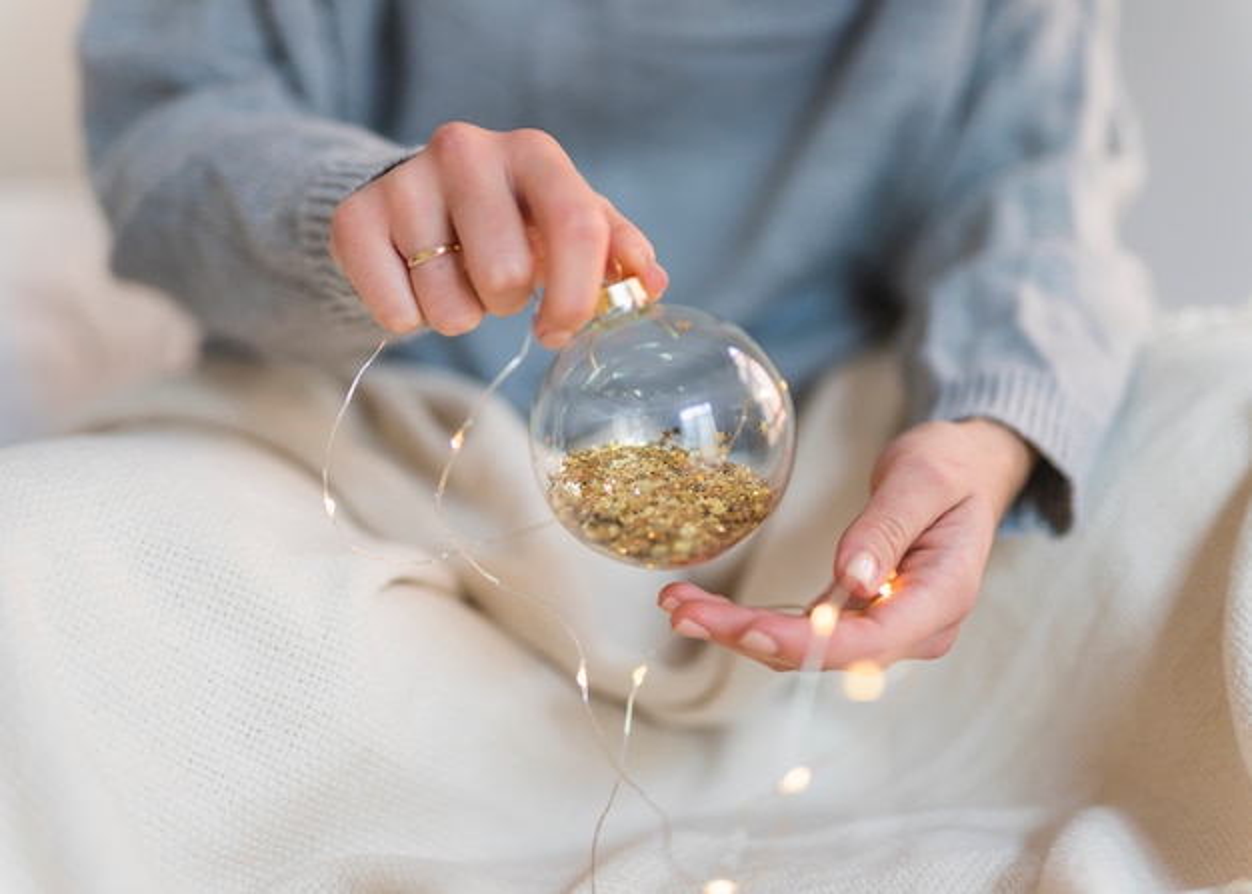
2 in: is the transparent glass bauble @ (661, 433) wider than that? Yes
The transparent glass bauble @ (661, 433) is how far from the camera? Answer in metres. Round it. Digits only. 0.54
